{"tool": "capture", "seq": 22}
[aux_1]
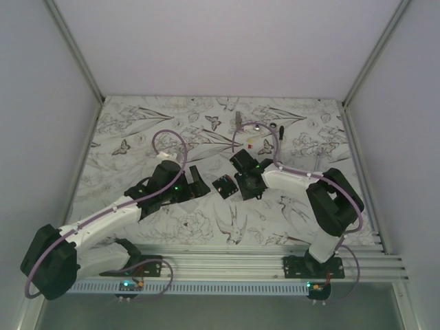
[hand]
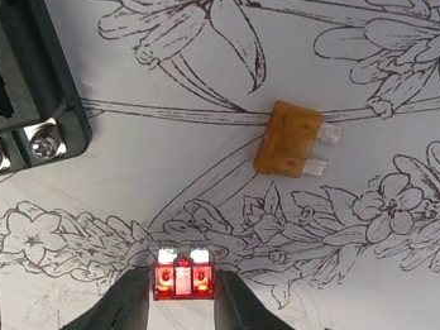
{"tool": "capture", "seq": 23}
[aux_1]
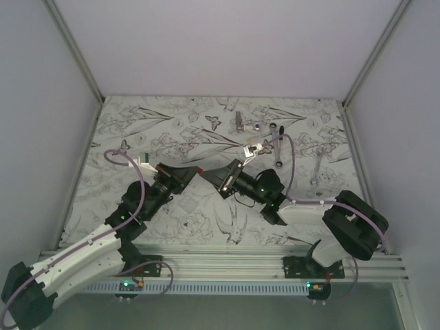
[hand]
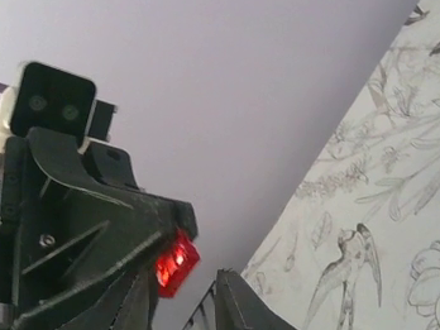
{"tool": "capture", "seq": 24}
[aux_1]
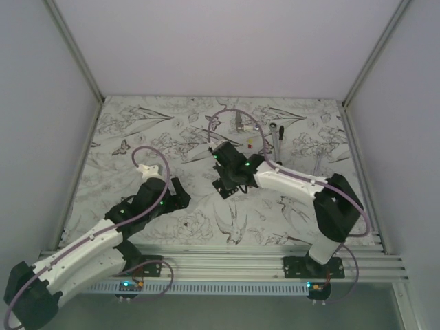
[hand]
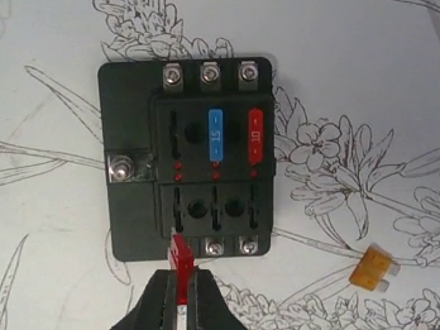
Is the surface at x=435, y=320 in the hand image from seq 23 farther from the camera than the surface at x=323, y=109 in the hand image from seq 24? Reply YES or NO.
YES

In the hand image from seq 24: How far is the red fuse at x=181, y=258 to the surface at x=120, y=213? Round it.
0.08 m

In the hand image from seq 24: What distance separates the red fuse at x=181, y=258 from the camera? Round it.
0.14 m

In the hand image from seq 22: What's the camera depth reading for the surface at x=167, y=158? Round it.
0.13 m

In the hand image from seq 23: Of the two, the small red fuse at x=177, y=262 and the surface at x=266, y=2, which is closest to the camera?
the small red fuse at x=177, y=262

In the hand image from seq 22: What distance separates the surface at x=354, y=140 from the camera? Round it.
0.13 m

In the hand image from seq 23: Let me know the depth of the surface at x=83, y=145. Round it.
0.28 m

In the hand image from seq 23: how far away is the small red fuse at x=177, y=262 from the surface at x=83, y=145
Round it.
0.16 m

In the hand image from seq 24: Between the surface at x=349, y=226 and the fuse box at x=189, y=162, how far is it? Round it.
0.08 m

